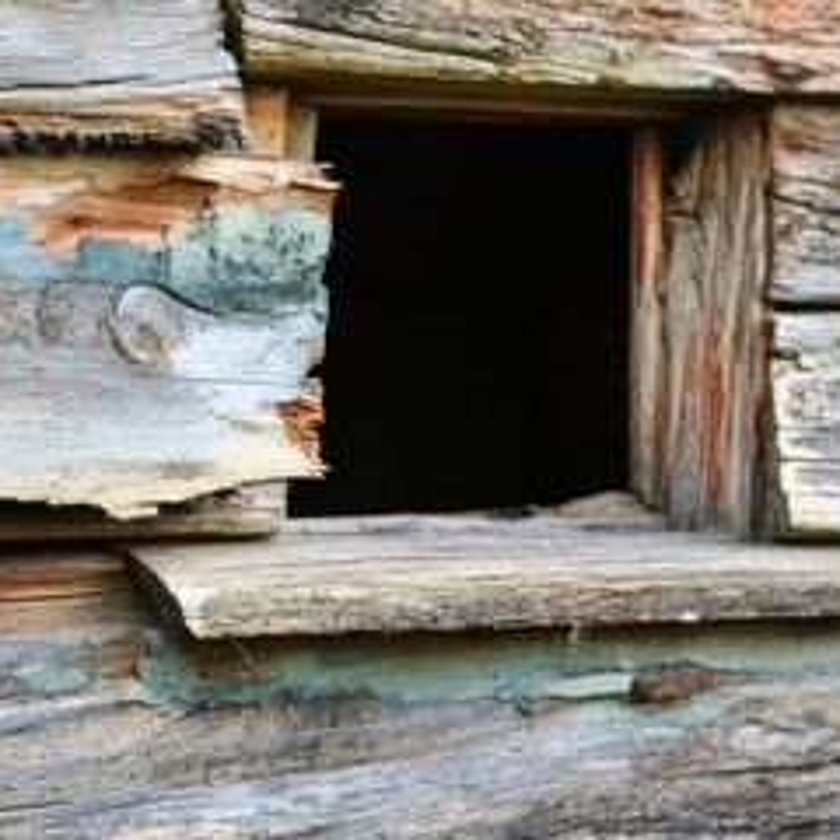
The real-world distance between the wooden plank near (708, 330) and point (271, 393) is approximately 0.28m.
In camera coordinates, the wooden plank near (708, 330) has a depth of 1.47m.
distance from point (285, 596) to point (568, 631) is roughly 0.18m
